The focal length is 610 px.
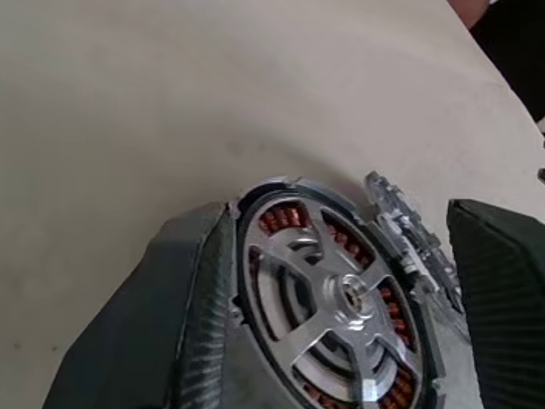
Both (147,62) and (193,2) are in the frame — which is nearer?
(147,62)

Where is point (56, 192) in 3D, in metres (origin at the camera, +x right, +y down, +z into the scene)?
(-0.062, -0.004, 0.173)

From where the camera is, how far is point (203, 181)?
0.22 metres

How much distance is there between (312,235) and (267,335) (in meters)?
0.05

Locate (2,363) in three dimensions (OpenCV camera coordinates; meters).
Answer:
(-0.060, 0.035, 0.137)

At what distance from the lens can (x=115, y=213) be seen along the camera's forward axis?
18.5 cm

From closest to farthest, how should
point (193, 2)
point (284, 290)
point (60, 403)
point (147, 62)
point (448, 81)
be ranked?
point (60, 403), point (284, 290), point (147, 62), point (193, 2), point (448, 81)

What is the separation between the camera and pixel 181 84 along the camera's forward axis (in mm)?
244

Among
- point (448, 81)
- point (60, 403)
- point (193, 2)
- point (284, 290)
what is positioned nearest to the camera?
point (60, 403)

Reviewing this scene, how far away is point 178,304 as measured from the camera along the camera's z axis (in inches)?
2.78

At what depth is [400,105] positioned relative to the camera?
39.0cm

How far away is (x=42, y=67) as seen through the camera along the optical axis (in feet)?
0.64

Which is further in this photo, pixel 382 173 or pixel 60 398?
pixel 382 173

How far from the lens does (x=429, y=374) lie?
19.5cm

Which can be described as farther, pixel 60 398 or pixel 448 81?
pixel 448 81

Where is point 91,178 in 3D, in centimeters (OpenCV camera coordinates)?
(-5.5, -0.8, 18.6)

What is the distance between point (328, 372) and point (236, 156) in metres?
0.10

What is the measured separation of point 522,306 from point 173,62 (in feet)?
0.66

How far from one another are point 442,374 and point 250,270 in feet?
0.26

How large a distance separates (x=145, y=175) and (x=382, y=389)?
10.0 cm

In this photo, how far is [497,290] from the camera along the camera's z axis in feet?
0.28

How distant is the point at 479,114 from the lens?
0.50m

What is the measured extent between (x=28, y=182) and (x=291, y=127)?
140 mm
